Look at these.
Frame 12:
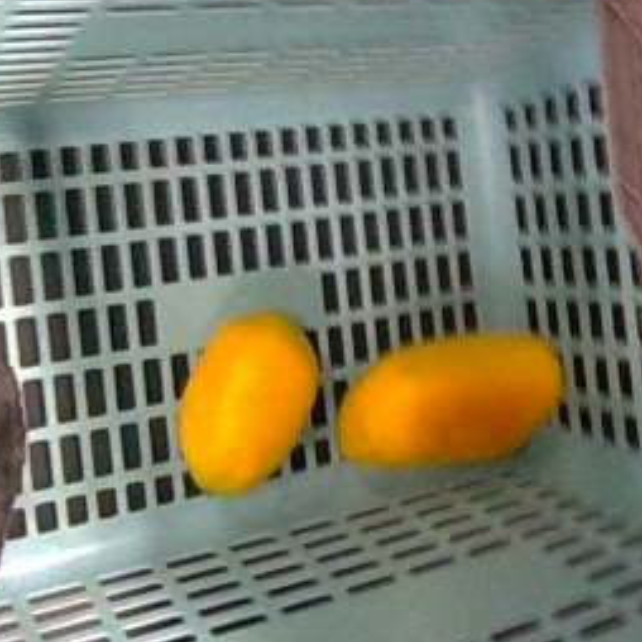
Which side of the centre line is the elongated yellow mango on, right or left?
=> Right
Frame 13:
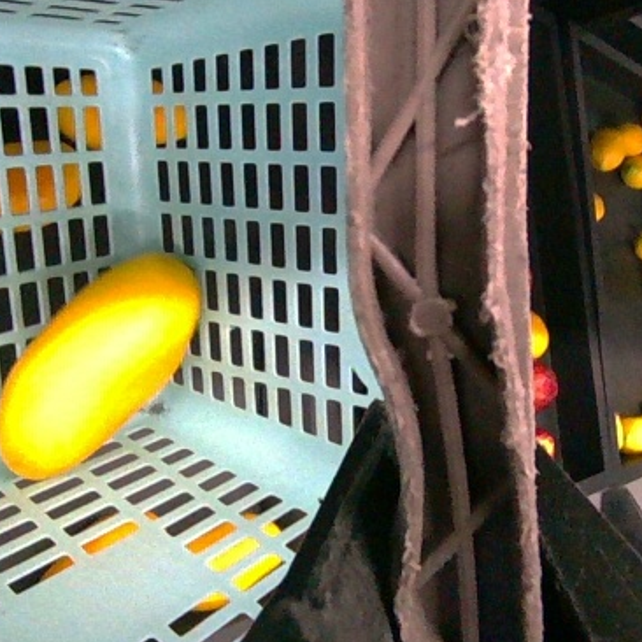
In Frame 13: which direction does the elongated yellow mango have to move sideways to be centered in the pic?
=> Right
